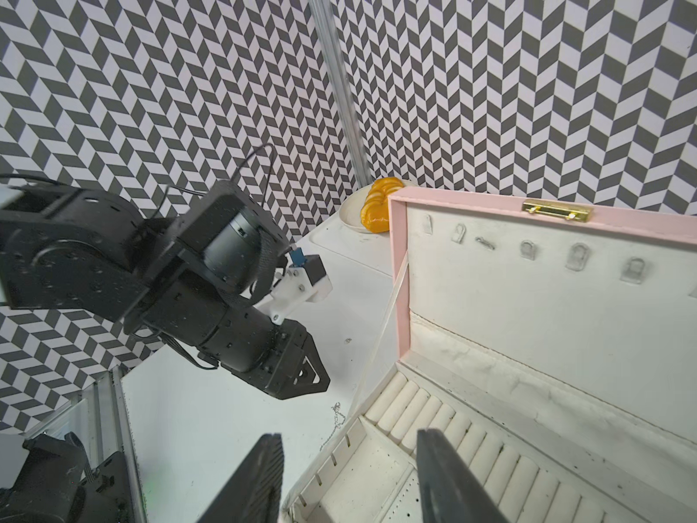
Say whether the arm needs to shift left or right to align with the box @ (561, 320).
Right.
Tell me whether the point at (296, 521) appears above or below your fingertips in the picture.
Below.
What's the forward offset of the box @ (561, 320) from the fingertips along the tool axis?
About 4.0 inches.
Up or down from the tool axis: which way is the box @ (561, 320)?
Down.
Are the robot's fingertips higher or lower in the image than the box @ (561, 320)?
Lower.
